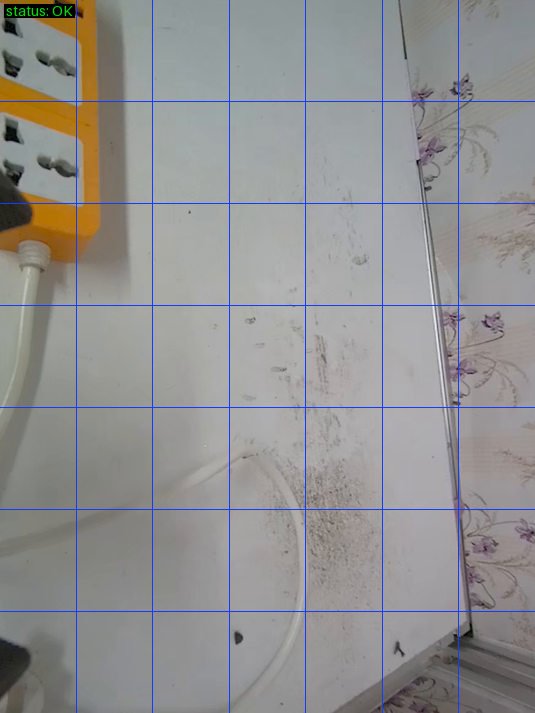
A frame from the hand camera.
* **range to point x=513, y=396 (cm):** 42.8
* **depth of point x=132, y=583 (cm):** 21.7
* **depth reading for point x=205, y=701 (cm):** 22.7
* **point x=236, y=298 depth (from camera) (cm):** 29.6
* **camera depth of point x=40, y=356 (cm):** 21.4
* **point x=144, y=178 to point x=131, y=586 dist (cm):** 24.3
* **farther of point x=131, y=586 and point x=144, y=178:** point x=144, y=178
